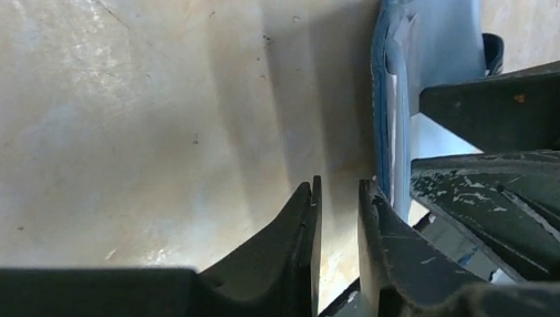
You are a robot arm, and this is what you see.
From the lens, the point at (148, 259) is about 5.8 inches away.
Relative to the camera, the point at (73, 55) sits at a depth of 4.5 inches.
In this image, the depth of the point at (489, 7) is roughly 10.2 inches.
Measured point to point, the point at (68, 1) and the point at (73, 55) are 0.5 inches apart.
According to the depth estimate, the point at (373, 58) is 7.1 inches from the camera.
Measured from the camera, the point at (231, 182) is 6.3 inches away.
